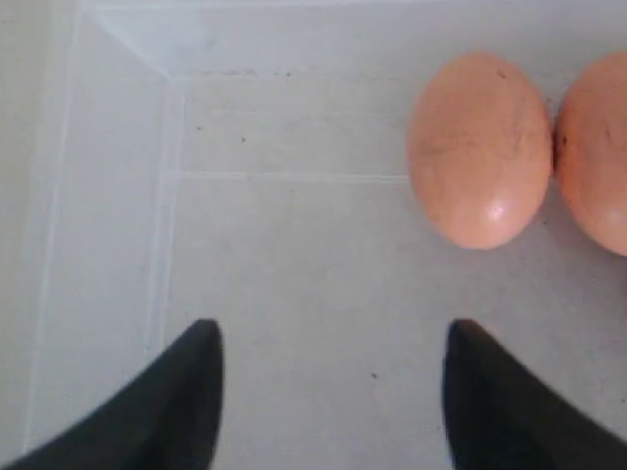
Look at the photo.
<question>Could you estimate how far pixel (545,433) is from the camera?</question>
<answer>I'd estimate 3.1 inches.</answer>
<question>How much distance separates the camera from pixel (366,166)?</question>
<answer>The depth is 8.9 inches.</answer>
<question>What's the 3D distance pixel (129,359) to pixel (366,166)?</question>
<answer>My estimate is 4.5 inches.</answer>
<question>How far away from the viewer does pixel (68,418) sit?</question>
<answer>9.5 inches or so.</answer>
<question>Is the separation between pixel (129,359) and the camera under 20 inches? Return a boolean.</question>
<answer>true</answer>
